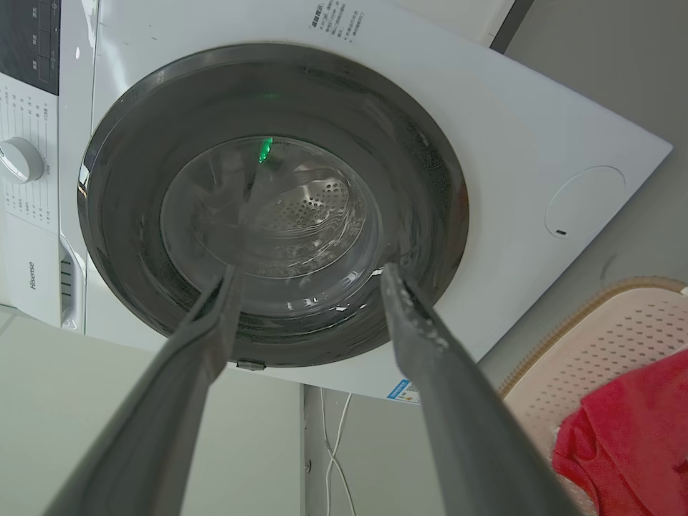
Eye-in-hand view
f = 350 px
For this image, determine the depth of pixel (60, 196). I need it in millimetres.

Approx. 432 millimeters

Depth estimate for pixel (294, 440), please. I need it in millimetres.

Approx. 1369 millimeters

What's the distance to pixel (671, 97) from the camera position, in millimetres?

Approx. 544 millimeters

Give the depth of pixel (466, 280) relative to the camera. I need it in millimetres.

Approx. 589 millimeters

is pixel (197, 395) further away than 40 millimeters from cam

Yes

